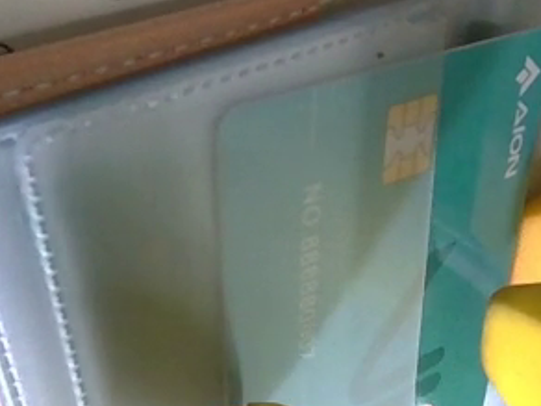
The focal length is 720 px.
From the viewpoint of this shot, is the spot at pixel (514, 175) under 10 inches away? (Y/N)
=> Y
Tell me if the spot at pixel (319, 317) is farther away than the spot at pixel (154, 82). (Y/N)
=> Y
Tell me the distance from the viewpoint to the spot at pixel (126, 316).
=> 3.2 inches
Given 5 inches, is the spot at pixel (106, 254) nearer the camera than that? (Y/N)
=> Y
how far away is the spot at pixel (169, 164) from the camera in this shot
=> 3.0 inches
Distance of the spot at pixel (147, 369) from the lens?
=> 3.4 inches
